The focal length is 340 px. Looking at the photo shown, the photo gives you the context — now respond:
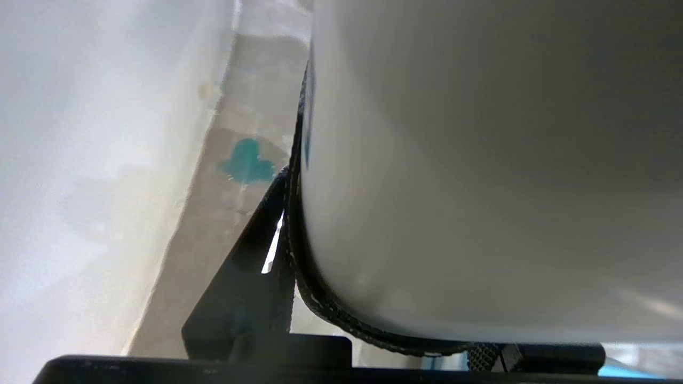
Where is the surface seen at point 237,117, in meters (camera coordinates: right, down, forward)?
(-0.097, -0.073, 0.329)

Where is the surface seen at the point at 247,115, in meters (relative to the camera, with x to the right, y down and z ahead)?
(-0.088, -0.075, 0.332)

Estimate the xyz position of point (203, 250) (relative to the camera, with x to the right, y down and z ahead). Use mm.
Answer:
(-118, 50, 301)

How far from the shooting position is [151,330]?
28.1 centimetres

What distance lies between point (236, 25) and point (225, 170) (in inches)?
5.54

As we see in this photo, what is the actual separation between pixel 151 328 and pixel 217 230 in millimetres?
93

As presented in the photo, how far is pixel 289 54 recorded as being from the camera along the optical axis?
36.5 centimetres

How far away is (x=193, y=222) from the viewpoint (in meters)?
0.30

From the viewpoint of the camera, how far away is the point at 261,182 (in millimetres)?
322

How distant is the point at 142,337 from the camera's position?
10.97 inches

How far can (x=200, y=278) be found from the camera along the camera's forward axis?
0.30 meters

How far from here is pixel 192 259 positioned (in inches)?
11.72

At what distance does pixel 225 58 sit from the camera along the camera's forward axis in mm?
332

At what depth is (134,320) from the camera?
282 mm
